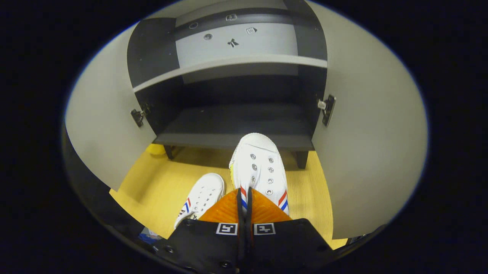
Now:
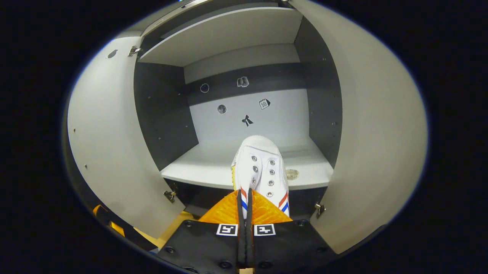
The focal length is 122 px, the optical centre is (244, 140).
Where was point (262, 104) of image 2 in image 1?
[248, 31]
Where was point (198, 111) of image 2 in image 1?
[183, 42]
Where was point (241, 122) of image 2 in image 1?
[226, 44]
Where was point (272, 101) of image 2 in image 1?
[259, 28]
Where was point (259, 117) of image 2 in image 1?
[245, 40]
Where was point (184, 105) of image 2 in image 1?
[170, 42]
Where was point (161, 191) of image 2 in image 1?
[128, 109]
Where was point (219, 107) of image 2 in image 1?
[206, 36]
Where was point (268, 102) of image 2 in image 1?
[255, 30]
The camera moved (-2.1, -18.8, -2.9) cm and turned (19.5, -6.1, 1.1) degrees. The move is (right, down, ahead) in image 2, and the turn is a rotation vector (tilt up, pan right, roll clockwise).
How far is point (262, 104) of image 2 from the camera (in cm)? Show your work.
In image 1: (248, 31)
Lens distortion: too large to triangulate
Estimated depth ≈ 43.1 cm
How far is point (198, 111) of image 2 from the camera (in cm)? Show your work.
In image 1: (183, 42)
Lens distortion: too large to triangulate
Estimated depth ≈ 49.4 cm
